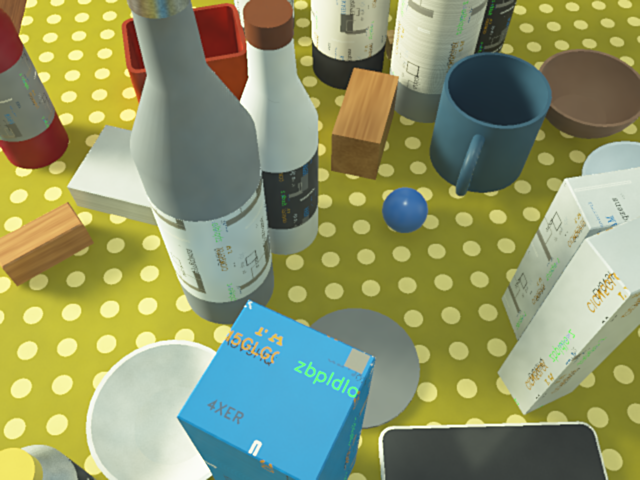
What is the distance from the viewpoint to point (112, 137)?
591 mm

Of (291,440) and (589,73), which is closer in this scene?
(291,440)

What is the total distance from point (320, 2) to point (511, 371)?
36.7 cm

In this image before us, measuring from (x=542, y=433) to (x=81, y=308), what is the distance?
0.376m

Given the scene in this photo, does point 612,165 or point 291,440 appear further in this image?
point 612,165

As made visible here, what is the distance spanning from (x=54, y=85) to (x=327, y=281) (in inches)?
14.46

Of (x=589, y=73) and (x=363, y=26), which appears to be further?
(x=589, y=73)

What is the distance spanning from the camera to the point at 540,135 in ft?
2.080

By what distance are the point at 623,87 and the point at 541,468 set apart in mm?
389

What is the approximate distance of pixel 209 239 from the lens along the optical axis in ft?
1.361

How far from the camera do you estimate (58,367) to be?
504 millimetres

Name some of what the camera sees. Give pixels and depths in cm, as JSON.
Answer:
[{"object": "block", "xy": [43, 244], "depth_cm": 52.7}]

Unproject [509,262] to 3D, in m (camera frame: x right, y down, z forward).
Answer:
(0.164, 0.020, 0.556)

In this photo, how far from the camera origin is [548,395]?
46.0 centimetres

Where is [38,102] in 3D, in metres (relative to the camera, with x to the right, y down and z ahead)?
(-0.247, -0.121, 0.563)

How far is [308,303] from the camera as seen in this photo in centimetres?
53.4

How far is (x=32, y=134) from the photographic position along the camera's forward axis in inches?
22.68

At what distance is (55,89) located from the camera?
0.667 meters
